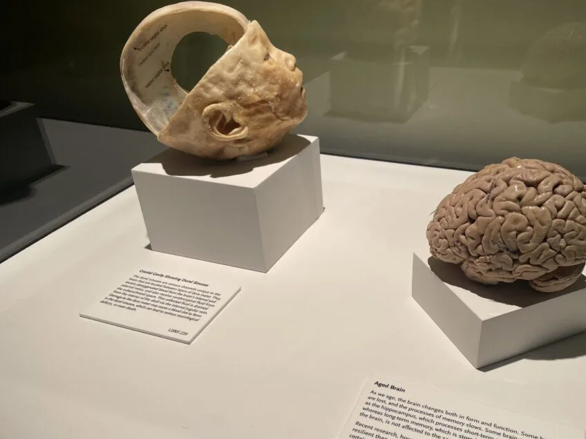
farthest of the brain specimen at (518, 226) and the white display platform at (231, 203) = The white display platform
